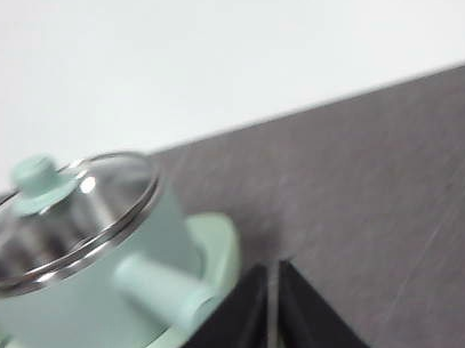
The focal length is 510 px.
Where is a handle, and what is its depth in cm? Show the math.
Location: (177, 298)
Edges: (153, 314), (176, 269)
Size in the image = √((176 − 153)² + (314 − 269)²) = 51 px
True size ≈ 2.8 cm
Depth = focal length × true size ÷ size in the image = 510 × 2.8 ÷ 51 = 28.0 cm
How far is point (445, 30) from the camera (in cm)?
69.2
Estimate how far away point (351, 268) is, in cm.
43.5
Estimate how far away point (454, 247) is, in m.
0.417
